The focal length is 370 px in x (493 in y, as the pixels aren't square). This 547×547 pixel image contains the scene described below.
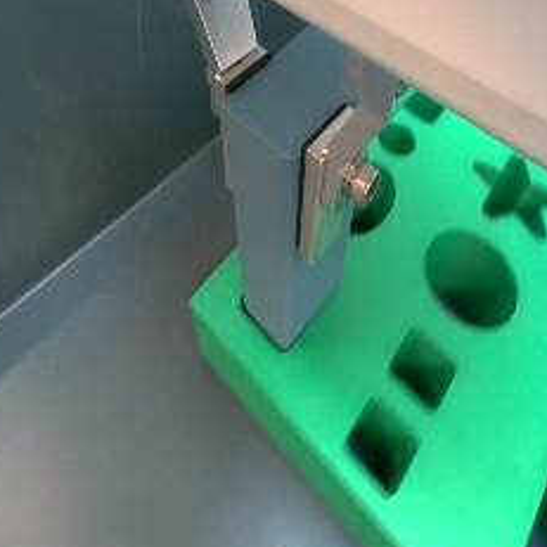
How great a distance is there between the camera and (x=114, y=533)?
19.5 centimetres

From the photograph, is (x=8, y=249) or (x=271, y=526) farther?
(x=8, y=249)

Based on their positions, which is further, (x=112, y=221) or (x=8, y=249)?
(x=112, y=221)

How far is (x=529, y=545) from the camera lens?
7.80 inches

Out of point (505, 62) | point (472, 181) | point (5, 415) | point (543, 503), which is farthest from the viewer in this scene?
point (472, 181)

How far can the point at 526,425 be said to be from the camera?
18.2 cm

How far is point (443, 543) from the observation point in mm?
158

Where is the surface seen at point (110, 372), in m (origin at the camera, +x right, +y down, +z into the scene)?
(-0.106, 0.048, 0.234)

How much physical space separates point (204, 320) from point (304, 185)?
100 millimetres

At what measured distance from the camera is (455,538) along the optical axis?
0.522 feet

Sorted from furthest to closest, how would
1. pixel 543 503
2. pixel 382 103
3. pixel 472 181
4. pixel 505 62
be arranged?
pixel 472 181 > pixel 543 503 > pixel 382 103 > pixel 505 62

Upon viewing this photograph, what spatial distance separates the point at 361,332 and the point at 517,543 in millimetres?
94

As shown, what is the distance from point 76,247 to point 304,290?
0.193m

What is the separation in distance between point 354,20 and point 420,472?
15.1cm

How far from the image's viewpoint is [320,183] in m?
0.117

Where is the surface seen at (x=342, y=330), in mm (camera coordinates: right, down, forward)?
(37, 23, 200)

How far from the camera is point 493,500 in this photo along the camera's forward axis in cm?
16.6

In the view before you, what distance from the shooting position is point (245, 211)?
0.479 ft

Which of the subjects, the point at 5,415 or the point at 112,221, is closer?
the point at 5,415

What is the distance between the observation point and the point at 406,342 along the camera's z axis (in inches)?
8.09

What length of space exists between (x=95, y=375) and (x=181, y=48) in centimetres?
18.3

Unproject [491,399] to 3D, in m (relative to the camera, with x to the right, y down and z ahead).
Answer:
(0.109, 0.047, 0.186)

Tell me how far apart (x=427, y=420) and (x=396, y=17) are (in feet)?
0.495
